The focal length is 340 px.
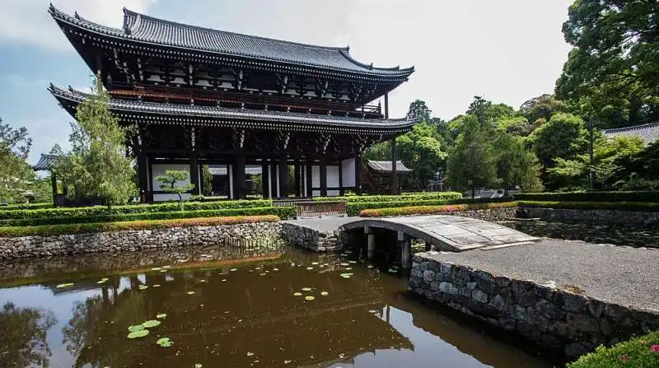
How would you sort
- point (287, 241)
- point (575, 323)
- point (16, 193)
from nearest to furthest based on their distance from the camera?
point (575, 323) < point (287, 241) < point (16, 193)

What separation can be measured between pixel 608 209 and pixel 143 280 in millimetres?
23514

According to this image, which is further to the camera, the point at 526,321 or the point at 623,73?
the point at 623,73

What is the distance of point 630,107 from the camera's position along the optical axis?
43.3 m

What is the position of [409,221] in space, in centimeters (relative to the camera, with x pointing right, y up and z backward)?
(236, -112, -987)

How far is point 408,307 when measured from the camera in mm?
6867

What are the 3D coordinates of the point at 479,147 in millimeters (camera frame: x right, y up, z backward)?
(9594, 2326, -21516)

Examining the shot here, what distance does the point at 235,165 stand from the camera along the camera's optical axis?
70.5 ft

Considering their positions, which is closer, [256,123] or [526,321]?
[526,321]

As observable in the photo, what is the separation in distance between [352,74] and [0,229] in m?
19.5

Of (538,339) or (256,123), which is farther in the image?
(256,123)

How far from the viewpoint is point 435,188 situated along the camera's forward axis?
41438 mm

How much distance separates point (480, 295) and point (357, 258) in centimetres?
566

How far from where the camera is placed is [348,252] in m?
12.3

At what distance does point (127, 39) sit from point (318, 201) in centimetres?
1254

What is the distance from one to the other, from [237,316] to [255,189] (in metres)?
29.0

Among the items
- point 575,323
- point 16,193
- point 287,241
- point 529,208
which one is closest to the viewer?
point 575,323

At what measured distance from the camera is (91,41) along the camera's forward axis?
16.3m

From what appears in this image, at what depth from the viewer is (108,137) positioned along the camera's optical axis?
1402 cm

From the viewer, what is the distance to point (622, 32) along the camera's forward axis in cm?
1569

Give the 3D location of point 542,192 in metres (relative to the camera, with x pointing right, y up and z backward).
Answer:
(16.00, -0.62, -25.19)

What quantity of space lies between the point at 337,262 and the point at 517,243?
517cm

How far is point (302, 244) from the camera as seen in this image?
13.6m
